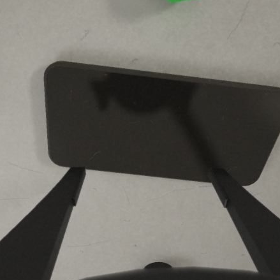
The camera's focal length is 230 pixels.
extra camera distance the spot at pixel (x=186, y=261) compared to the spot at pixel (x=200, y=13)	4 in.
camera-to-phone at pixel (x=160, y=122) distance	6 in.
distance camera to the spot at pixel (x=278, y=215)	8 in.
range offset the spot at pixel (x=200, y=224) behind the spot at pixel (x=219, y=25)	3 in.
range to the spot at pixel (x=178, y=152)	6 in.
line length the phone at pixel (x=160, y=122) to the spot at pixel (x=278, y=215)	5 in.
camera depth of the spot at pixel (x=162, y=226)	8 in.
